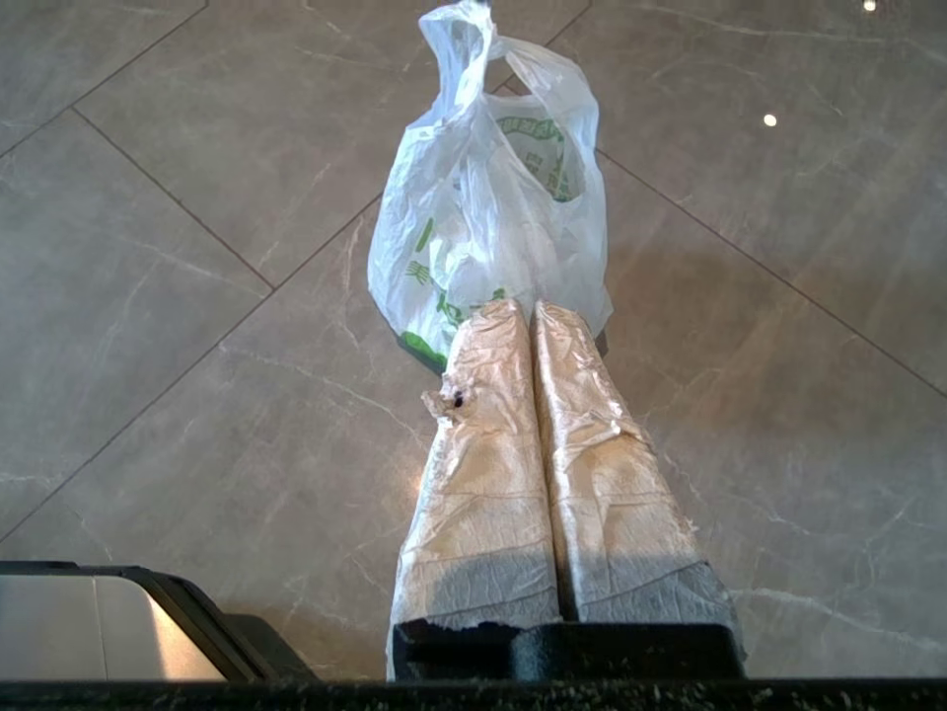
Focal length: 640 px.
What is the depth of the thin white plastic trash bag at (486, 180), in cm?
52.3
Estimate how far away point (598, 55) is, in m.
0.890
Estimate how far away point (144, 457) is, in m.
0.699
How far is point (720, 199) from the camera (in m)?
0.810
